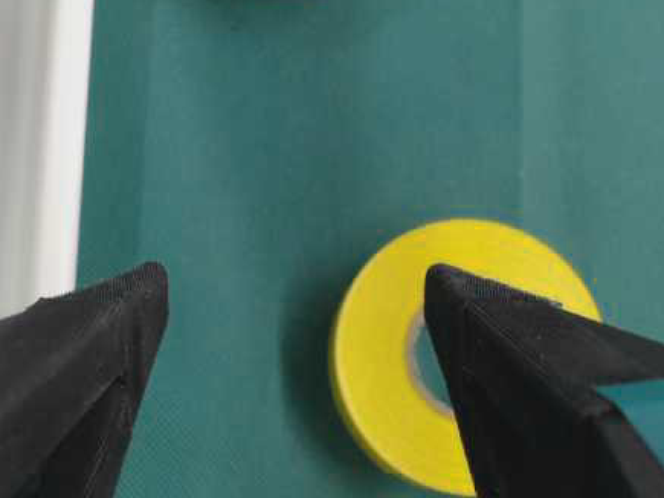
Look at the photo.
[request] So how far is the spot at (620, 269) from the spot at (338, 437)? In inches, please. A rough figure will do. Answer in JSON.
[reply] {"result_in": 4}
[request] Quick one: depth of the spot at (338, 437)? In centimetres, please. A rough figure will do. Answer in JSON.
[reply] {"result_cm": 27}
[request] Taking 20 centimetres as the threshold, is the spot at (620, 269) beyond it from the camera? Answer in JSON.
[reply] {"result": true}
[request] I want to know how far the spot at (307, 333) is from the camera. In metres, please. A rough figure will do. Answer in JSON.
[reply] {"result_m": 0.28}
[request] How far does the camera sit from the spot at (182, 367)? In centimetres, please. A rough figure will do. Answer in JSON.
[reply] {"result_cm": 27}
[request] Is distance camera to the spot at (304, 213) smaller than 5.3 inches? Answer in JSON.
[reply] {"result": false}
